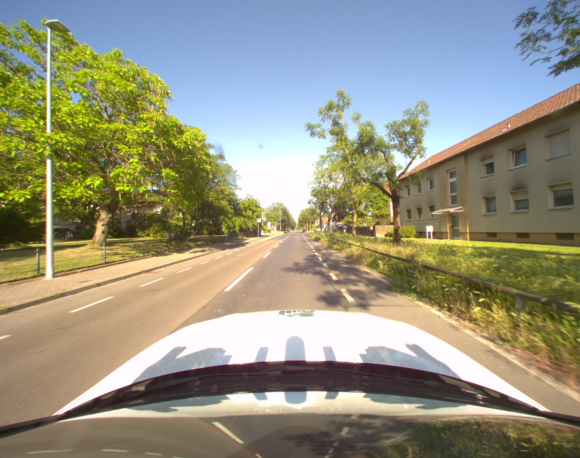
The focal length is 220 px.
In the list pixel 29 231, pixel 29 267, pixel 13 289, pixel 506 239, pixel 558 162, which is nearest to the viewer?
pixel 13 289

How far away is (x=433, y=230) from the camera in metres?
19.4

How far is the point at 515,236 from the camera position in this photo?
46.1 feet

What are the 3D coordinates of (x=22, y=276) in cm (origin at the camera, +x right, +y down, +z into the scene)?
(-843, 147, 710)

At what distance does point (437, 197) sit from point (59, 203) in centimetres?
3070

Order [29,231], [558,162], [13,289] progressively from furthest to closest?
[29,231] → [558,162] → [13,289]

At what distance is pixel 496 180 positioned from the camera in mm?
15017

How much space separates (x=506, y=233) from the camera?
14.6 m

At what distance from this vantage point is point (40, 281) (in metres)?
6.67

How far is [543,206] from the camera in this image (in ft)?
40.6

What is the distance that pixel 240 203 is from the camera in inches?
1411

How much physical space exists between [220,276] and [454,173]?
20.9 m

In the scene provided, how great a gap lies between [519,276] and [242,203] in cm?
3475

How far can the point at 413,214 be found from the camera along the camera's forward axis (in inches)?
979

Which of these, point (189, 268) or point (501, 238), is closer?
point (189, 268)

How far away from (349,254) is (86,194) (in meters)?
11.0

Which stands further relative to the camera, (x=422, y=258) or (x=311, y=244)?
(x=311, y=244)

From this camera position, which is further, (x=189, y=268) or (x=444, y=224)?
(x=444, y=224)

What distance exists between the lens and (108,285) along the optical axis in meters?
6.51

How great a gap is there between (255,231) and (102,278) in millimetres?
38396

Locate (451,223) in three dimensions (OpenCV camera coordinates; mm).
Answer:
(14166, -437, 19235)

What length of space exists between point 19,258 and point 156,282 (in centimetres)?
701

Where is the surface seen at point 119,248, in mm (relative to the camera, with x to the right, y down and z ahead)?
(-10143, 1152, 13285)
